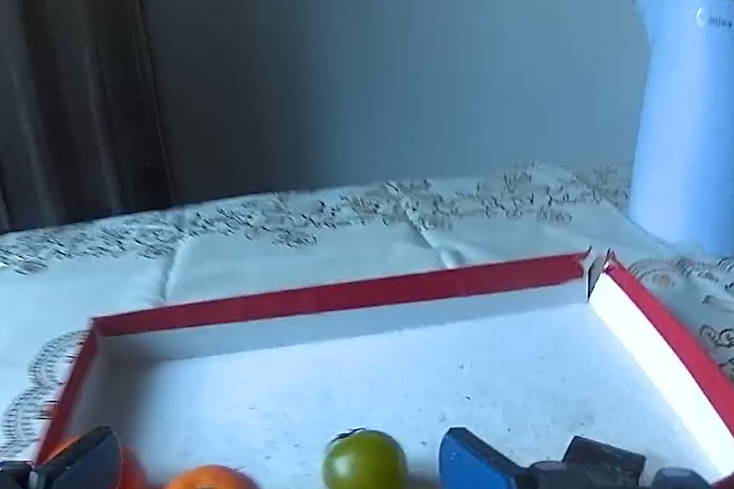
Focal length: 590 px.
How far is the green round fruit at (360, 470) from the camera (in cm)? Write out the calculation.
True size ≈ 3.3 cm
Edges: (322, 465), (404, 476)
Size in pixels = √((404 − 322)² + (476 − 465)²) = 83 px
Depth = focal length × true size / size in pixels = 590 × 3.3 / 83 = 23.5 cm
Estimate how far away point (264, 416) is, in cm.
29.1
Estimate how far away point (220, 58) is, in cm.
115.6
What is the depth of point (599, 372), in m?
0.29
